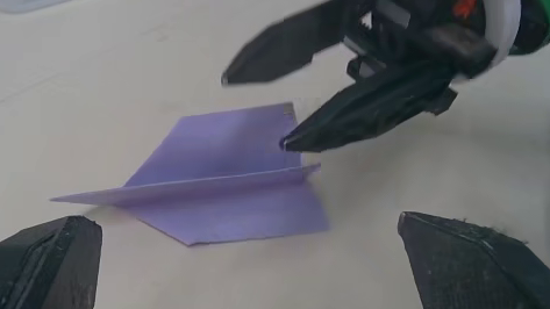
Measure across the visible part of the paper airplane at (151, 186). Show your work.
Actual size ≈ 14.7 cm
Edge pixels: (52, 199), (319, 165)
Size in the image = √((319 − 52)² + (199 − 165)²) = 269 px
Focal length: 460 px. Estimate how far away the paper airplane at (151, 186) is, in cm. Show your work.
Distance from the camera = focal length × actual size ÷ size in the image = 460 × 14.7 ÷ 269 = 25.1 cm
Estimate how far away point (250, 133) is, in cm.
29.1
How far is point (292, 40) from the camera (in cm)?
21.6
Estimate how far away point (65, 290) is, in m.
0.073
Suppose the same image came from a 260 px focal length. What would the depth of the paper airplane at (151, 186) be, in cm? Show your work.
Distance from the camera = focal length × actual size ÷ size in the image = 260 × 14.7 ÷ 269 = 14.2 cm
